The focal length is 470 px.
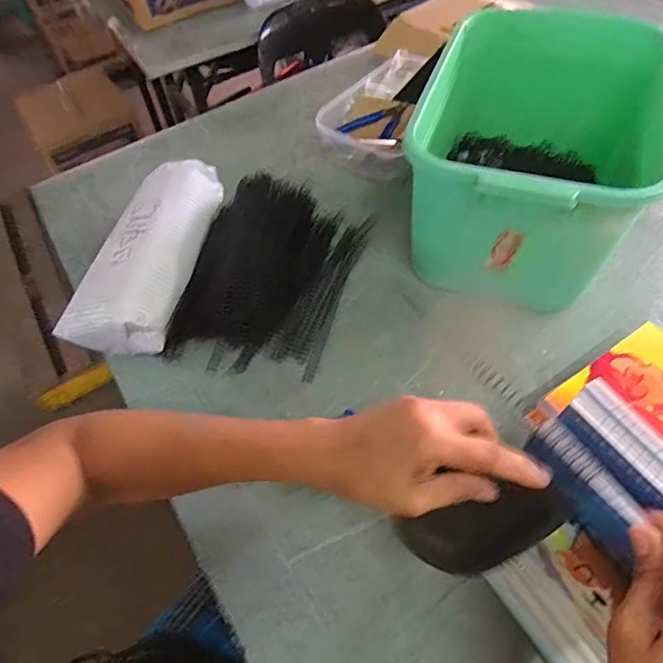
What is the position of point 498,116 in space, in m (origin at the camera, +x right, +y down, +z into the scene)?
(0.244, -0.312, 0.689)

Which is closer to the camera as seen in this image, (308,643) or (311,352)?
(308,643)

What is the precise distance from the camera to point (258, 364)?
54.1 centimetres

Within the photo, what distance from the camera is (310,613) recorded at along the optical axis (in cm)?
40.4

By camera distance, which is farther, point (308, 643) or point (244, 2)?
point (244, 2)

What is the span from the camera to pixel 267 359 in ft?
1.780

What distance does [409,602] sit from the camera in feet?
1.315

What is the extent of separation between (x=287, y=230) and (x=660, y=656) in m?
0.498

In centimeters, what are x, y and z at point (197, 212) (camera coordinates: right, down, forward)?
(-16.8, -14.9, 59.4)

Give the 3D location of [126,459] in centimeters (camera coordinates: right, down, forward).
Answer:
(-13.8, 8.6, 31.8)

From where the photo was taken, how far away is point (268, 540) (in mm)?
438

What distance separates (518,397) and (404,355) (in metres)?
0.128

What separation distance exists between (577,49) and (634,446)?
559 millimetres

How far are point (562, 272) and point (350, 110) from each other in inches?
16.90

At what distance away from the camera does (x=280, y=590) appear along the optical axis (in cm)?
41.4

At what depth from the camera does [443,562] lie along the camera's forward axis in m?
0.330

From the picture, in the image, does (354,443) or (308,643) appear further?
(308,643)

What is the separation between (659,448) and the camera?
27.5cm

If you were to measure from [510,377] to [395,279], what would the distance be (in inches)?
7.19

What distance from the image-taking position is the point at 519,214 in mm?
436

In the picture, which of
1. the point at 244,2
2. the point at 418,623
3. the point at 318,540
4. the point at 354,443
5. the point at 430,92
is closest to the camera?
the point at 354,443

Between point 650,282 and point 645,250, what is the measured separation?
51mm

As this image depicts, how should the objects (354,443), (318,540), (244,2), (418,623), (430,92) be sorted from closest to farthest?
(354,443)
(418,623)
(318,540)
(430,92)
(244,2)
